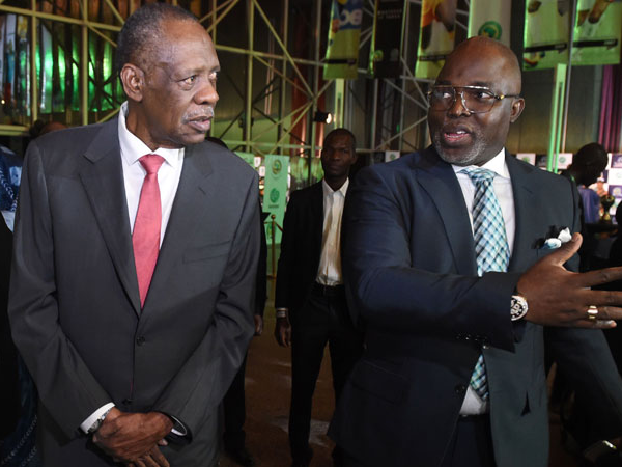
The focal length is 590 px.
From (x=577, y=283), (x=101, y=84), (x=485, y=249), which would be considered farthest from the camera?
(x=101, y=84)

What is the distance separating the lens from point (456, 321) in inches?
51.3

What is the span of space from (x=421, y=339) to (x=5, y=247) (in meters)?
1.56

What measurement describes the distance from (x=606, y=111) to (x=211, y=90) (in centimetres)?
1581

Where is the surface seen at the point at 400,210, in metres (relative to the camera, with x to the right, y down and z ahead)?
(0.25, -0.06, 1.62)

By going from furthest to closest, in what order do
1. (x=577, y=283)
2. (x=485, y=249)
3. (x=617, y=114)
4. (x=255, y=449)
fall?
(x=617, y=114), (x=255, y=449), (x=485, y=249), (x=577, y=283)

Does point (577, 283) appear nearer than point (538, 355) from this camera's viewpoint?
Yes

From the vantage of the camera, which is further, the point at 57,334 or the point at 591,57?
the point at 591,57

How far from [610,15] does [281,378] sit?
5.47m

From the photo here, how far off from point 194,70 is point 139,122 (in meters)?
0.23

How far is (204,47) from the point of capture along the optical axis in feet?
5.41

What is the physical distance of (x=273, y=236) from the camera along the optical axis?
9.04 meters

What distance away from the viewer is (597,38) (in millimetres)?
6771

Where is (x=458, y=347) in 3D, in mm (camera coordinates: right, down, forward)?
(390, 299, 1547)

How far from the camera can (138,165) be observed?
1.72 m

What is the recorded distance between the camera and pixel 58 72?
9587mm

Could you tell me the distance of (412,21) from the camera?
1581 cm

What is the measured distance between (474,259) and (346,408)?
56 centimetres

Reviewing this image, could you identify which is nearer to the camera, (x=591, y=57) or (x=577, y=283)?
(x=577, y=283)

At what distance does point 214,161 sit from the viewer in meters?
1.82

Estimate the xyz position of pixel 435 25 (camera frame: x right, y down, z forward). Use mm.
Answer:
(1742, -2897, 8186)

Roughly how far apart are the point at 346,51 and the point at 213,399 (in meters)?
8.80

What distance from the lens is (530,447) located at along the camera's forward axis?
1.60 metres
